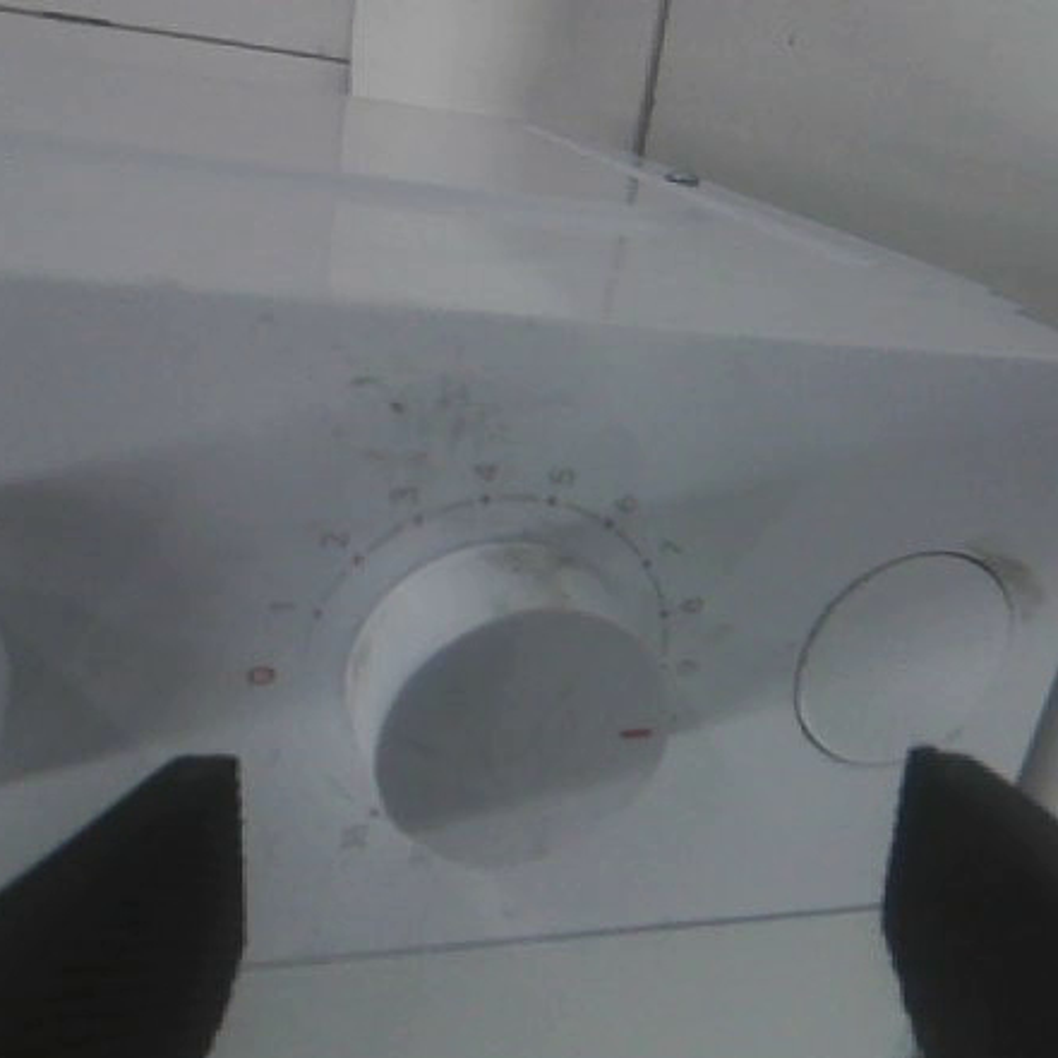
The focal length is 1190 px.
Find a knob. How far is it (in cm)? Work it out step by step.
Position in the image: (505, 684)
Opposite edges: (433, 562), (572, 838)
Span in the image = √((572 - 433)² + (838 - 562)²) = 309 px
Real span ≈ 4.0 cm
Depth = focal length · real span / span in the image = 1190 · 4.0 / 309 = 15.4 cm
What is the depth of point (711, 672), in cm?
16.9
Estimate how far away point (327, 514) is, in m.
0.14
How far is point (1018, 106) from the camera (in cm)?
22.7
